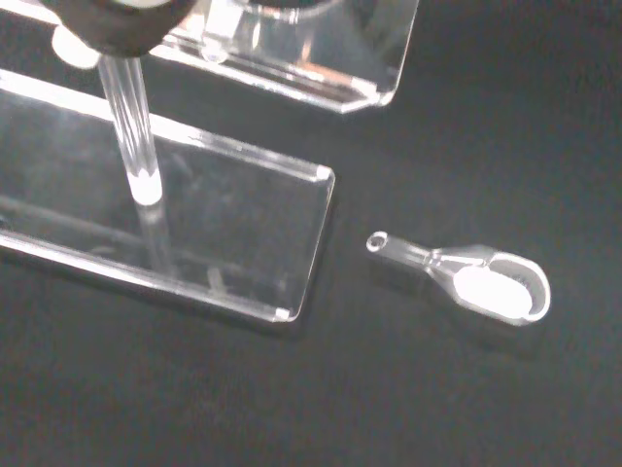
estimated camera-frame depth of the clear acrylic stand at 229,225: 0.336m
